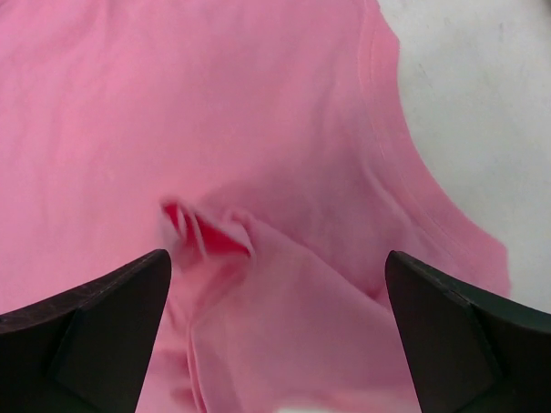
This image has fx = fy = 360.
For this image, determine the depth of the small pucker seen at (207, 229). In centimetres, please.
The small pucker seen at (207, 229) sits about 21.2 centimetres away.

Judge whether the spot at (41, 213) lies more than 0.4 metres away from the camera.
no

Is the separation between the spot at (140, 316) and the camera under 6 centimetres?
no

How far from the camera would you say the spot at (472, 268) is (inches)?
Depth: 8.8 inches.

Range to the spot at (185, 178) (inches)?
It's 8.6 inches away.

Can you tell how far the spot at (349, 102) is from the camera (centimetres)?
It's about 22.2 centimetres away.

